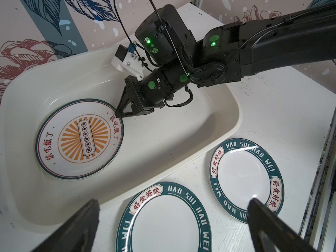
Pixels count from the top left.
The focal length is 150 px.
Prompt: What lateral offset separates the orange sunburst plate located at <79, 138> from the gripper's fingertips?
[A] left: 8.3 in
[B] right: 8.3 in
Response: A

Prompt: What's the forward offset of the green-lettered plate located at <163, 225> from the fingertips along the tool axis?
[A] 7.5 in
[B] 4.8 in
[C] 3.1 in
Response: B

Prompt: Alignment to the green-lettered plate located at <163, 225>, two components please: lateral and vertical.
[A] left: 0.7 in and down: 9.1 in
[B] left: 0.7 in and up: 9.1 in
Response: A

Prompt: What advance is still needed to bring the fingertips level with the orange sunburst plate located at <79, 138>?
[A] 9.3 in
[B] 14.0 in
Response: A

Prompt: What is the separation between the fingertips and the white plastic bin located at <168, 136>?
[A] 5.5 in
[B] 8.1 in
[C] 11.9 in
[D] 17.5 in
Response: C

